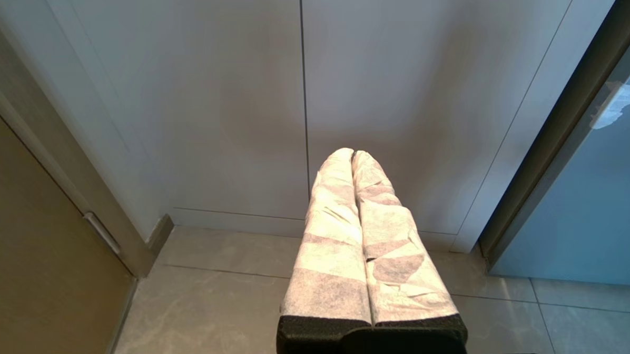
farther from camera (the surface at (185, 222) vs the surface at (421, 122)) = the surface at (185, 222)
the surface at (357, 76) camera distance = 706mm
the surface at (421, 122) → the surface at (42, 177) length = 773mm
distance from camera to the surface at (262, 62) = 704mm
